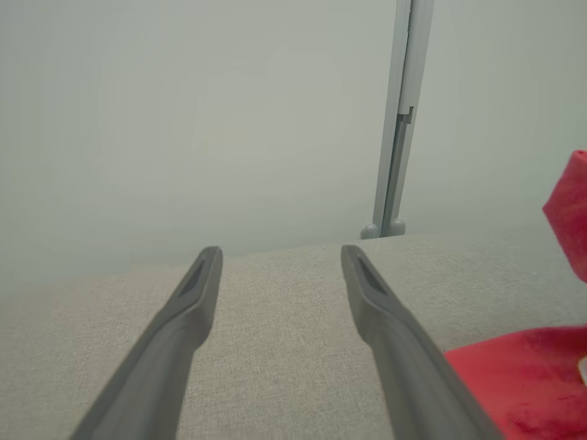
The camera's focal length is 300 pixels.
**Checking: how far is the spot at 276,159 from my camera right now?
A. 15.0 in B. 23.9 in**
B

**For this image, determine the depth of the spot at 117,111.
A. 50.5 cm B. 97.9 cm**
A

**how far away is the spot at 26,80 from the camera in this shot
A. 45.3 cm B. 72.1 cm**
A

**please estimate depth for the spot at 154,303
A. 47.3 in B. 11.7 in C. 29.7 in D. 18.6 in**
B

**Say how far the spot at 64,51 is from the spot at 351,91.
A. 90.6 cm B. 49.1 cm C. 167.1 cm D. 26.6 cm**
B

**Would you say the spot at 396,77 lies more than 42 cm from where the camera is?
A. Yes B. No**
A

